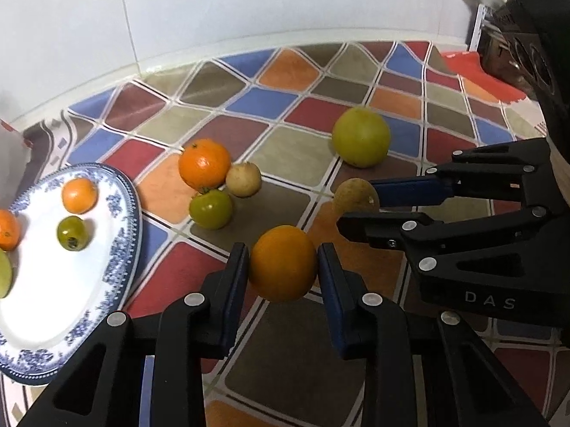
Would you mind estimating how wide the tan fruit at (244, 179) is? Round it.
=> Approximately 1 inch.
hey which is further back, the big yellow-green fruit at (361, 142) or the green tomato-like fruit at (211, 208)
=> The big yellow-green fruit.
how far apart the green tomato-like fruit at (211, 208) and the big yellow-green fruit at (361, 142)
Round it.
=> Approximately 5 inches.
